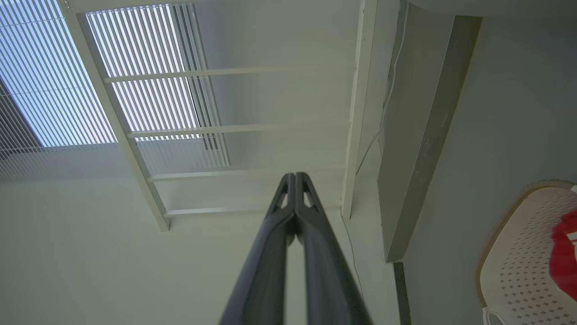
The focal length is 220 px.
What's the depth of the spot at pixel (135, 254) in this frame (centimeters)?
Depth: 100.8 centimeters.
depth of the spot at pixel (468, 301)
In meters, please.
Roughly 0.596 meters.
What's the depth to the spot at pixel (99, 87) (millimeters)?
Depth: 685 millimeters.
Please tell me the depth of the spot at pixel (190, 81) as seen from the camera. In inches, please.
It's about 30.1 inches away.
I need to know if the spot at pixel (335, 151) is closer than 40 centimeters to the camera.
No
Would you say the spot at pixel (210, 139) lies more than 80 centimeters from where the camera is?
Yes
